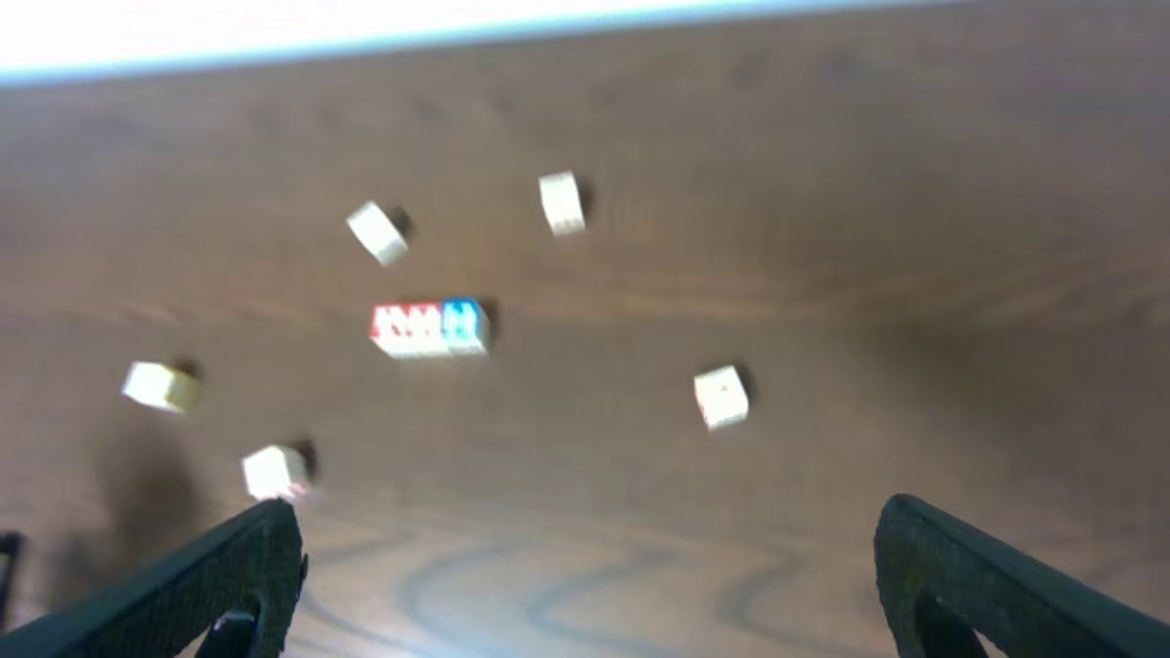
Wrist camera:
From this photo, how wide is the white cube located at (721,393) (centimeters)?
3.5 cm
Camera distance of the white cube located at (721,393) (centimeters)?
43.2 cm
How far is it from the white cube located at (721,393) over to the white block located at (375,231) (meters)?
0.336 m
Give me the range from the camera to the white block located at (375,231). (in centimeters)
53.9 cm
